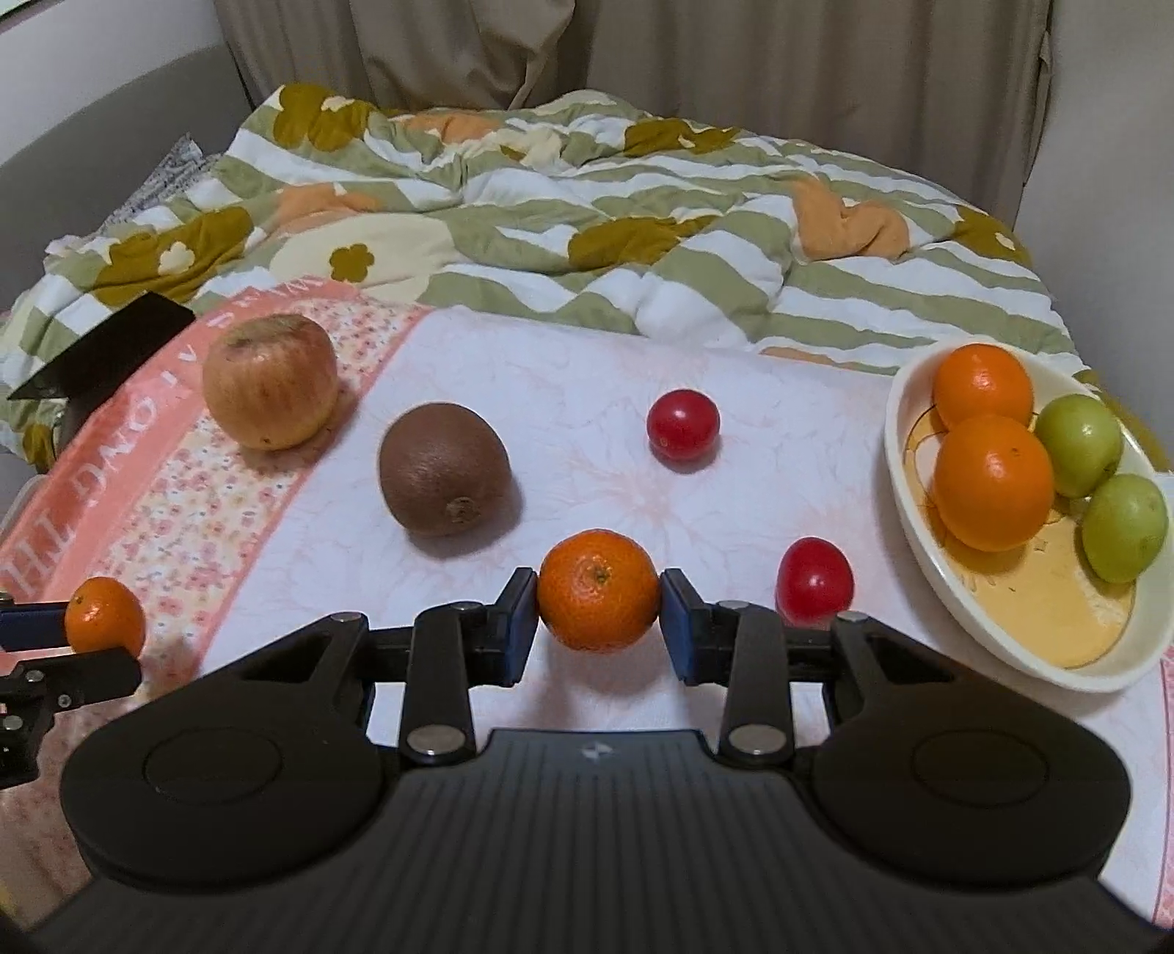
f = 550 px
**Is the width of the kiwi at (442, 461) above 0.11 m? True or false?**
false

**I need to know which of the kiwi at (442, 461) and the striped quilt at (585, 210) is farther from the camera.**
the striped quilt

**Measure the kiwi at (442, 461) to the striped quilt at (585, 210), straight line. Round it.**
around 64 cm

